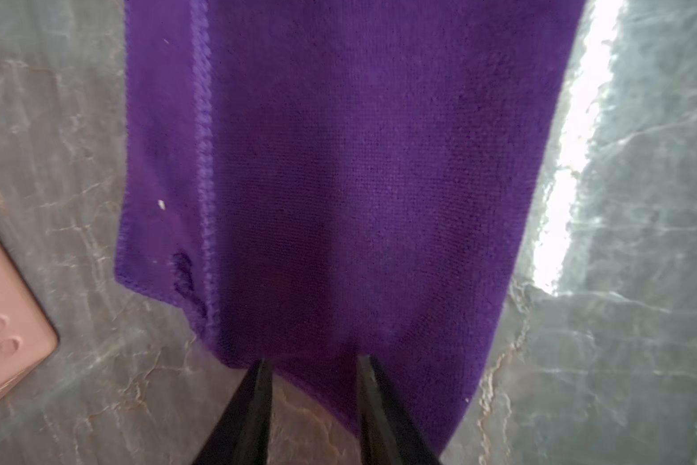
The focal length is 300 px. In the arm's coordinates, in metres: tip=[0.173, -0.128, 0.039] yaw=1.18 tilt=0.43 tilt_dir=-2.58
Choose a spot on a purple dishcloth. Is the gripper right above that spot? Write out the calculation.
Purple dishcloth: pixel (345, 74)
Spot straight below the gripper: (331, 338)
Gap right in the picture ≈ 0.002 m
Gap up in the picture ≈ 0.086 m
Picture right, in the arm's axes = (cos(yaw), sin(yaw)) = (cos(1.18), sin(1.18)) = (0.381, 0.925)
Picture up, in the arm's axes = (-sin(yaw), cos(yaw)) = (-0.925, 0.381)
Move = gap right × picture right + gap up × picture up = 0.002 × (0.381, 0.925) + 0.086 × (-0.925, 0.381) = (-0.079, 0.035) m
Target = tip + move = (0.173, -0.128) + (-0.079, 0.035) = (0.094, -0.093) m
Distance to move = √((-0.079)² + 0.035²) = 0.086 m
Lined up (within 0.02 m)? 0.086 ≥ 0.02, so no
